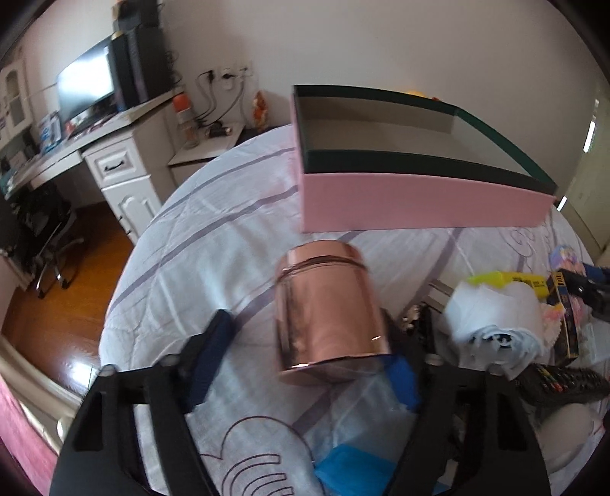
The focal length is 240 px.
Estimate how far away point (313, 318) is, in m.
0.081
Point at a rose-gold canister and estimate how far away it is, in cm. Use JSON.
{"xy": [331, 327], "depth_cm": 7.7}
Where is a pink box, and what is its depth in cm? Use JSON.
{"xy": [384, 159], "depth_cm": 12.4}
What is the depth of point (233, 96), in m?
0.985
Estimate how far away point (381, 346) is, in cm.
7.6
